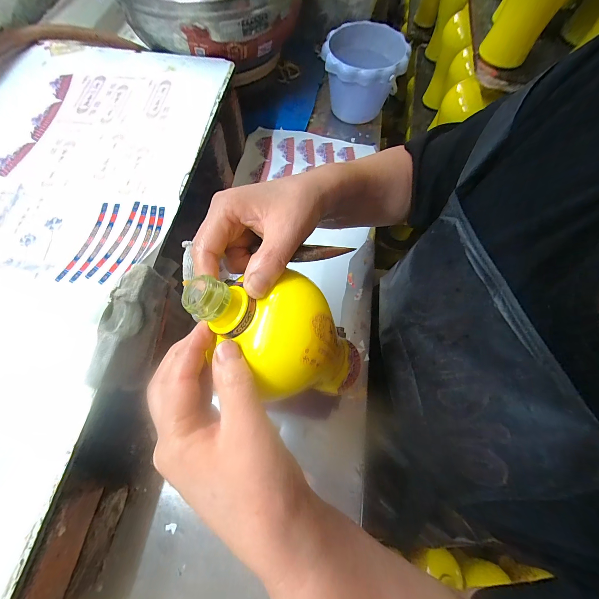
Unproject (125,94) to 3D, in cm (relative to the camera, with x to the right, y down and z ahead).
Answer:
(-26.1, -30.7, 39.3)

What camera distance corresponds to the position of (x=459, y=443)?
9.15 inches

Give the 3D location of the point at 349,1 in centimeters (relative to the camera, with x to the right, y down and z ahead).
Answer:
(12.6, -74.8, 65.8)

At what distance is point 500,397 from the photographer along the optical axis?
0.21 m

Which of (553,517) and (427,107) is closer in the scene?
(553,517)

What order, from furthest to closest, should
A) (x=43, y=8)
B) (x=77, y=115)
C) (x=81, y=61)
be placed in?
(x=43, y=8), (x=81, y=61), (x=77, y=115)

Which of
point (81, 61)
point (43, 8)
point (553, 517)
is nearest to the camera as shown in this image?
point (553, 517)

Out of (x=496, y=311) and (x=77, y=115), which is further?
(x=77, y=115)

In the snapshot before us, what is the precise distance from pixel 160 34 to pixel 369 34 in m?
0.39

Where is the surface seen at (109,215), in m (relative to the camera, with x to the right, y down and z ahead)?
(-0.231, -0.102, 0.320)

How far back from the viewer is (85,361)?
0.861 ft

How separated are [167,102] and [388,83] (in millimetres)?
390

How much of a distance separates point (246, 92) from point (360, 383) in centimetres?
58.2

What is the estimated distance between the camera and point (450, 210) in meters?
0.24

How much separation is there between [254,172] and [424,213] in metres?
0.35

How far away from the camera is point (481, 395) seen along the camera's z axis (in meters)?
0.22

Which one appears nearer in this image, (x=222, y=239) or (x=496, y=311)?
(x=222, y=239)

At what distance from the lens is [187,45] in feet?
1.35

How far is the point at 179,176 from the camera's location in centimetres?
33.7

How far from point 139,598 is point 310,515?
1.013 ft

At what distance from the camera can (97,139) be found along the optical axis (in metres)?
0.37

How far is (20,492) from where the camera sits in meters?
0.22

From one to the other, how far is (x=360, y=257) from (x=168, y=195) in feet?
0.99
